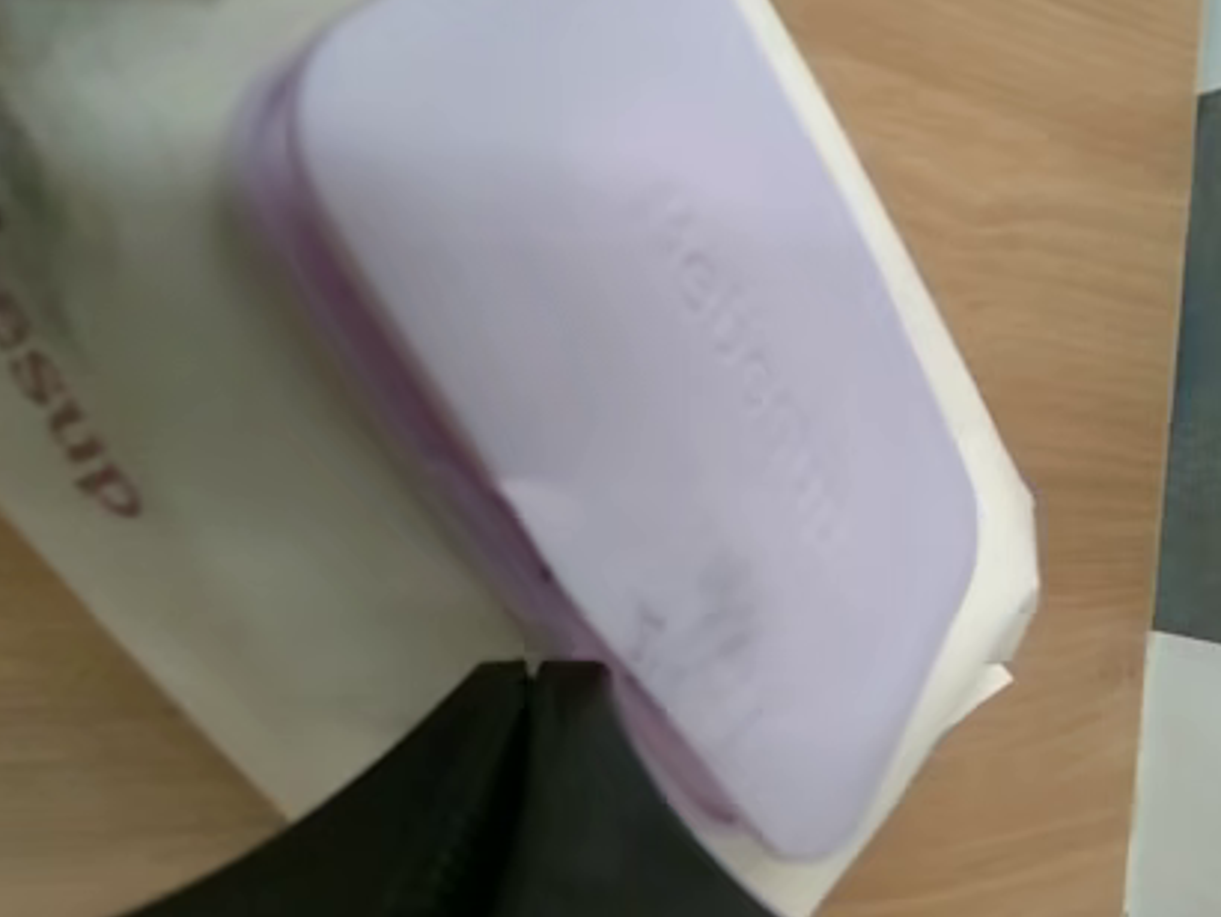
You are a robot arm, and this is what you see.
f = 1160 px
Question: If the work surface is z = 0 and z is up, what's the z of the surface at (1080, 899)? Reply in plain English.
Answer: Relative to the work surface, the height of the surface at (1080, 899) is 0.0 inches.

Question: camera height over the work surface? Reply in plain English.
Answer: The camera is 7.6 inches above the work surface.

